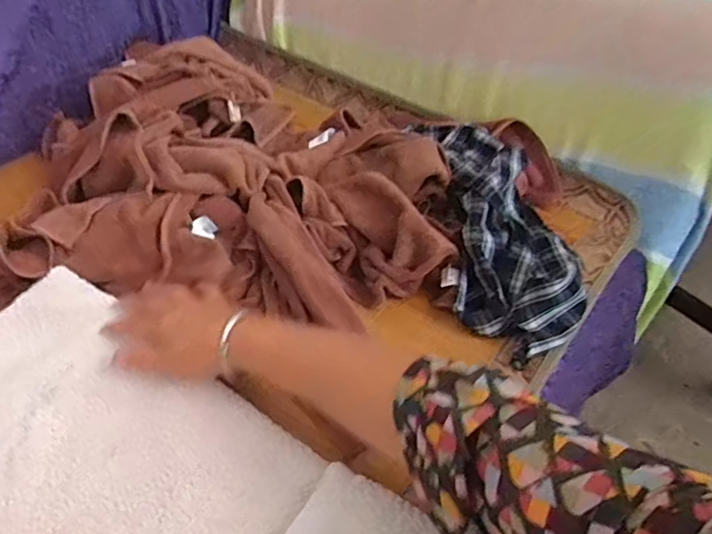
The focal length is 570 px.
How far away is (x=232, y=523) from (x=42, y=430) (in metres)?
0.195

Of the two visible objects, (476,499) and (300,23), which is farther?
(300,23)

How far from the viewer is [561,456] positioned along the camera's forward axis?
304mm

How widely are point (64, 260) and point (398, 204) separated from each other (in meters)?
0.353

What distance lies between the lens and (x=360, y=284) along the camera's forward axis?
0.617 meters

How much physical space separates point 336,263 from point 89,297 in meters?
0.251

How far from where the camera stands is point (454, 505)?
1.112ft

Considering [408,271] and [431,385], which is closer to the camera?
[431,385]

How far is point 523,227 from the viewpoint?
61.7 cm

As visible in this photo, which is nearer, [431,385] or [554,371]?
[431,385]

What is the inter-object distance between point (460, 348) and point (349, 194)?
20.9 centimetres

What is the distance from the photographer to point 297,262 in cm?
57.7

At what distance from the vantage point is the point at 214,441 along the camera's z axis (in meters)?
0.476

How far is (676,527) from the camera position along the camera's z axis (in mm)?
245

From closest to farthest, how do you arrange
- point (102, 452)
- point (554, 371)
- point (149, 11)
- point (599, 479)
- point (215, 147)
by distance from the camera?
point (599, 479) → point (102, 452) → point (554, 371) → point (215, 147) → point (149, 11)

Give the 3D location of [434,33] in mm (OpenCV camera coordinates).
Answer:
(111, -329, 824)

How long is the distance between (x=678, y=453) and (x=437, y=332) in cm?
69.2

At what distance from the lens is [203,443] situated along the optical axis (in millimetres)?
475

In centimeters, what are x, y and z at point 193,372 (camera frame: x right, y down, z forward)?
(-14.5, 9.4, 51.0)

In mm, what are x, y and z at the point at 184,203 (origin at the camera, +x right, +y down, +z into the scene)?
(-184, -67, 623)

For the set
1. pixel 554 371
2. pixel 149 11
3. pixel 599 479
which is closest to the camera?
pixel 599 479

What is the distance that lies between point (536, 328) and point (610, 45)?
421 mm

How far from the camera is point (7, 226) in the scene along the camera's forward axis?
23.88 inches
